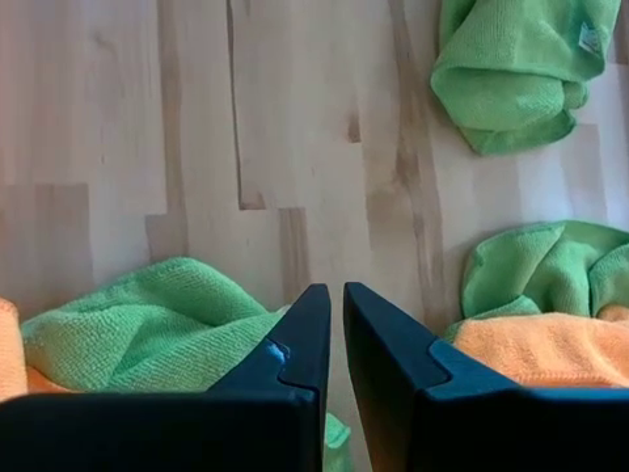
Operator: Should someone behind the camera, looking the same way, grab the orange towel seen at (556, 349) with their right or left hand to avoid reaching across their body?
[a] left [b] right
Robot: b
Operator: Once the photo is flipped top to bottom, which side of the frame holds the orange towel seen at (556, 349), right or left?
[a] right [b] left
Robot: a
